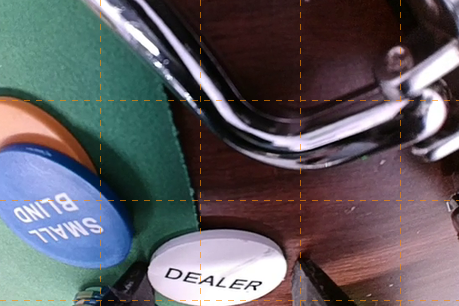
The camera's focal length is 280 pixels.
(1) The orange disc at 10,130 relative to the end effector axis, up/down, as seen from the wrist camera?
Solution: 6.2 centimeters up.
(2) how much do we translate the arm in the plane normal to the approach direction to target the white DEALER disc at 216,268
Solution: 0.2 centimeters to the left, then 1.2 centimeters up.
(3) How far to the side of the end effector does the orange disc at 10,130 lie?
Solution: 5.4 centimeters to the left.
